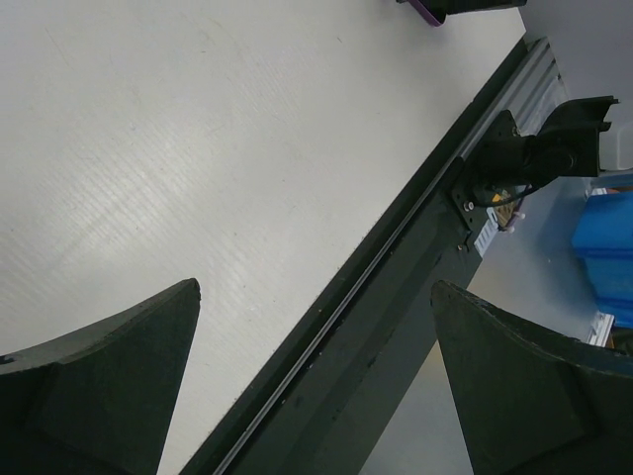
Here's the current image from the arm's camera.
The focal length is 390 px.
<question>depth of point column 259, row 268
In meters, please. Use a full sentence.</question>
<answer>Point column 259, row 268 appears at a camera distance of 0.334 meters.</answer>
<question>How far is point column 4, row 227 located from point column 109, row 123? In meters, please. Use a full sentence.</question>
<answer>The actual distance between point column 4, row 227 and point column 109, row 123 is close to 0.092 meters.</answer>
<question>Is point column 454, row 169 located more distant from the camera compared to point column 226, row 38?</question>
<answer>Yes</answer>
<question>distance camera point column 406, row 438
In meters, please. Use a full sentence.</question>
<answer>From the viewpoint of this photo, point column 406, row 438 is 0.442 meters away.</answer>
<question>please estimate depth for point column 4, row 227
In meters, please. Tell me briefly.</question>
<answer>Point column 4, row 227 sits 0.231 meters from the camera.</answer>
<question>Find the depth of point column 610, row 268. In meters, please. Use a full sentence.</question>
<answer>Along the camera's viewing axis, point column 610, row 268 is 0.685 meters out.</answer>
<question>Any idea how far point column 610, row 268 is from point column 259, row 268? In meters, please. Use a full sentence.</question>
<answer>Taking depth into account, point column 610, row 268 and point column 259, row 268 are 0.671 meters apart.</answer>
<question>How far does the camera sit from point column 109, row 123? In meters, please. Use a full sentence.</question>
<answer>The estimated depth of point column 109, row 123 from the camera is 0.264 meters.</answer>
